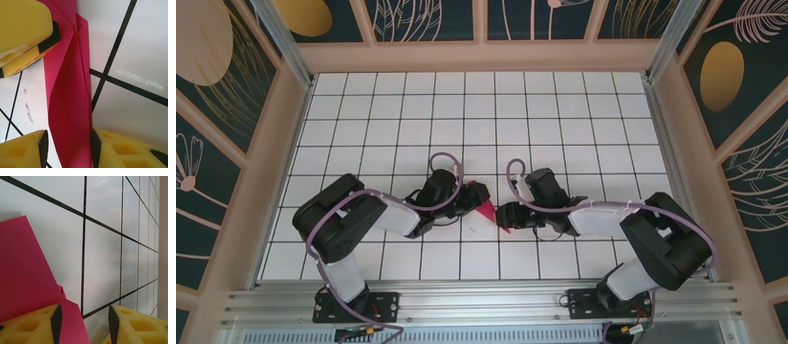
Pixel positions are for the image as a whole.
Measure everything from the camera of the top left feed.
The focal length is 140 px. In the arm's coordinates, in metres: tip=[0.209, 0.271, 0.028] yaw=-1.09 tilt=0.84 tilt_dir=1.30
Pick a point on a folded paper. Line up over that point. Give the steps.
Folded paper: at (70, 105)
Where the gripper would land: (81, 131)
Gap right in the image ≈ -0.009 m
Gap up in the image ≈ 0.020 m
Image right, in the arm's axes = (cos(yaw), sin(yaw)) = (cos(-1.09), sin(-1.09)) = (0.462, -0.887)
Image up, in the arm's axes = (-sin(yaw), cos(yaw)) = (0.887, 0.462)
Move = gap right × image right + gap up × image up = -0.009 × (0.462, -0.887) + 0.020 × (0.887, 0.462) = (0.014, 0.017) m
Target = tip + move = (0.209, 0.271) + (0.014, 0.017) = (0.223, 0.288) m
Distance to move = √(0.014² + 0.017²) = 0.022 m
Lined up already (within 0.02 m)? 0.022 ≥ 0.02, so no
